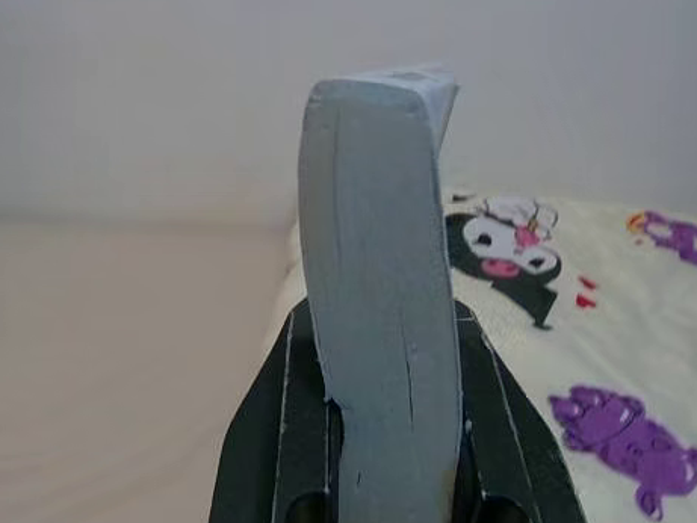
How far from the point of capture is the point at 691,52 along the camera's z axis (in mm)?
791

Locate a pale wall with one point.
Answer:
[153, 34]

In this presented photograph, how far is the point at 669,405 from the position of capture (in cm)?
48.3

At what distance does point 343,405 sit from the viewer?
0.071 m

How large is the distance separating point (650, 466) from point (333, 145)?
43.2cm

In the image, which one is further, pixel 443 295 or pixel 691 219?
pixel 691 219

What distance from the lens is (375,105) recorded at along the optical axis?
0.224 ft

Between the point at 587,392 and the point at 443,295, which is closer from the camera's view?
the point at 443,295

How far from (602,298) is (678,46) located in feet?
1.284

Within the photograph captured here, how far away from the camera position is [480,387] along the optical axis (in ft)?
0.252

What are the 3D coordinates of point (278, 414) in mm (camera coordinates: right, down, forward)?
(-8, 17, 70)

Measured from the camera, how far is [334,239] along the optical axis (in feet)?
0.230

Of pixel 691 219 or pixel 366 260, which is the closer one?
pixel 366 260

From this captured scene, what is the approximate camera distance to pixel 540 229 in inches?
29.30

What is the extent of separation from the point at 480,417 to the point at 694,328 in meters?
0.605

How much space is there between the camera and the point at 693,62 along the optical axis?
0.795 meters

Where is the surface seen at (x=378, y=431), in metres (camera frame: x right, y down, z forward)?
(0.003, 0.019, 0.071)
